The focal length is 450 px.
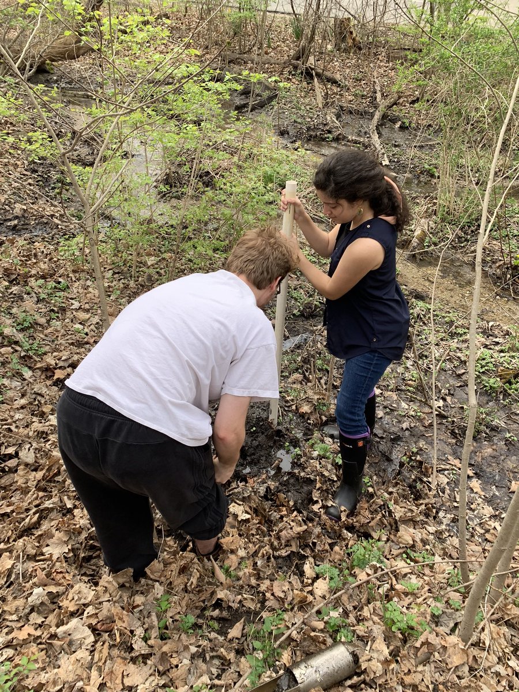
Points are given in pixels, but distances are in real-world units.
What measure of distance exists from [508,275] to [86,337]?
222 inches

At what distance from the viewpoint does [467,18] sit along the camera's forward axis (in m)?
6.82

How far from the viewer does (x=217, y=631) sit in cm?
242

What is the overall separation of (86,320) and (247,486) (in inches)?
100

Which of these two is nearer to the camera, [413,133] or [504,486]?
[504,486]

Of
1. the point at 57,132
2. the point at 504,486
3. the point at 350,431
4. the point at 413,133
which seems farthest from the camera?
the point at 413,133

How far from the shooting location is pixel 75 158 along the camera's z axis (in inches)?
286

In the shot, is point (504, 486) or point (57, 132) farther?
point (57, 132)

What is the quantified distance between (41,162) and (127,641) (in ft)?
26.8

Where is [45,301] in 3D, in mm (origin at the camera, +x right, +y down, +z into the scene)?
(-2275, -468, 4727)

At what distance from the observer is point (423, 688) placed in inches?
84.5

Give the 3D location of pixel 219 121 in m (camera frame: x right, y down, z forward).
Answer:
(-0.39, -2.22, 4.39)

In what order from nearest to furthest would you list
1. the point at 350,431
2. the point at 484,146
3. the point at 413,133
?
1. the point at 350,431
2. the point at 484,146
3. the point at 413,133

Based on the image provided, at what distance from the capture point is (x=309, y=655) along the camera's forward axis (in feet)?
7.39

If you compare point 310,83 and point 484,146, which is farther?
point 310,83

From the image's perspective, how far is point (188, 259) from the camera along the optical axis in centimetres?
570

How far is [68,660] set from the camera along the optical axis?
2111 millimetres

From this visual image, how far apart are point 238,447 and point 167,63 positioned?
9.39ft

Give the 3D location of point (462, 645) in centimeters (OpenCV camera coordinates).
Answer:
(104, 153, 228)

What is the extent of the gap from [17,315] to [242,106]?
9.83 m

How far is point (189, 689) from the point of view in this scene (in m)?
2.11

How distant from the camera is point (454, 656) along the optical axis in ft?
7.39

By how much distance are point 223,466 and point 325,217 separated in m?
5.91
